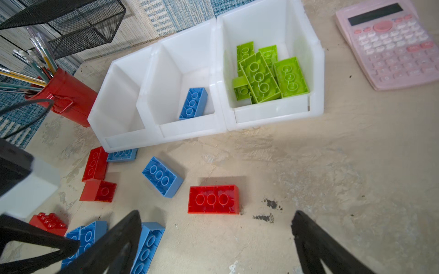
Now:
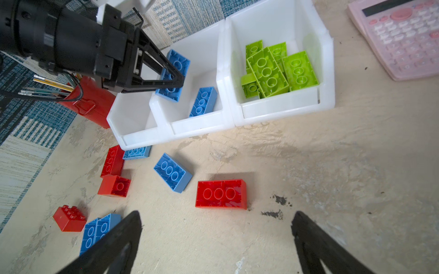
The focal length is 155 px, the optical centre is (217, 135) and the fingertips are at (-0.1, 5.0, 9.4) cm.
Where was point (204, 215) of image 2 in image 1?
[196, 220]
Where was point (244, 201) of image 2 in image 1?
[237, 206]
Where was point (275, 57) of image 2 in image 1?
[266, 62]
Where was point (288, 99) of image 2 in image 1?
[280, 106]
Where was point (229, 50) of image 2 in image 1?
[222, 52]
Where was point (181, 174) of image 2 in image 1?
[171, 179]
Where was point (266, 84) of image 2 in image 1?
[258, 89]
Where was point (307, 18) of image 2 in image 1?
[299, 24]
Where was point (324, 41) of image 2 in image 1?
[315, 51]
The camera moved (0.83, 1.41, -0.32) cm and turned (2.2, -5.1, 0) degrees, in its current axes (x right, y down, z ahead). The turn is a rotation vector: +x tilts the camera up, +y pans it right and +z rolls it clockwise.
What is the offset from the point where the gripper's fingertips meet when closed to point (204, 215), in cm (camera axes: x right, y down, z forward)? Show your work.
Same point in image 1: (196, 220)
Lens distortion: small
Without the rotation = (196, 220) rotated by (-2.2, 5.1, 0) degrees = (210, 227)
Disparity in y = 227 - 215 = 12 px
Pixels from centre = 227 - 135 = 92 px
Depth = (focal length * move down - pixels from centre * move ahead) / disparity = (155 * 1.41 - 92 * (-0.32)) / 12 = (218.55 - (-29.44)) / 12 = 247.99 / 12 = 20.7 cm
Right of the camera ~ -1.7 cm
Down from the camera ~ 10.0 cm
Offset = (right, down, depth) - fingertips = (-1.7, 10.0, 20.7) - (-0.1, 5.0, 9.4) = (-1.6, 5.0, 11.3) cm
Would the fingertips close on that exact spot? no
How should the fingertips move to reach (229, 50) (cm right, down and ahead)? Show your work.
Same point in image 1: (222, 52)
Lens distortion: small
Without the rotation = (222, 52) rotated by (-2.2, 5.1, 0) degrees = (236, 59)
Disparity in y = 59 - 50 = 9 px, too small to triangulate
Depth ~ 22.2 cm
Right of the camera ~ 1.8 cm
Down from the camera ~ -11.5 cm
Offset = (right, down, depth) - fingertips = (1.8, -11.5, 22.2) - (-0.1, 5.0, 9.4) = (1.9, -16.5, 12.8) cm
Would the fingertips close on that exact spot? no
